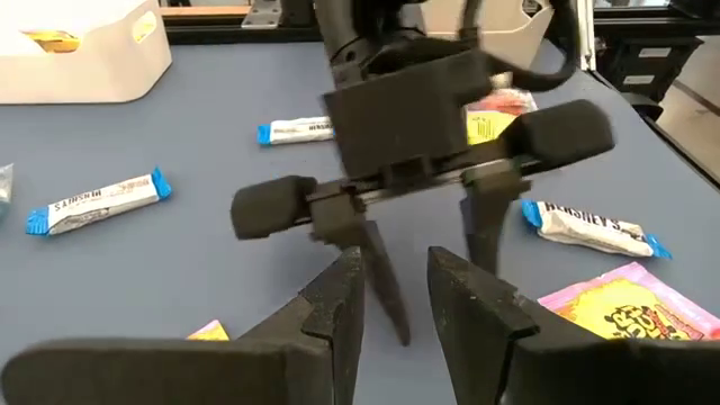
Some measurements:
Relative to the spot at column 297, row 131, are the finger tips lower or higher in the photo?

Lower

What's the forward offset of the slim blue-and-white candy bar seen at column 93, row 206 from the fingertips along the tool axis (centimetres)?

14.9 centimetres

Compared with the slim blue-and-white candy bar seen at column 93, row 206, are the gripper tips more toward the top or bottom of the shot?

Bottom

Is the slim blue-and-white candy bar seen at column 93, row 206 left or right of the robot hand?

Left

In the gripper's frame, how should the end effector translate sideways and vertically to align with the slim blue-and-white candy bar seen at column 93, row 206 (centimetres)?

Left 20.6 centimetres / down 3.4 centimetres

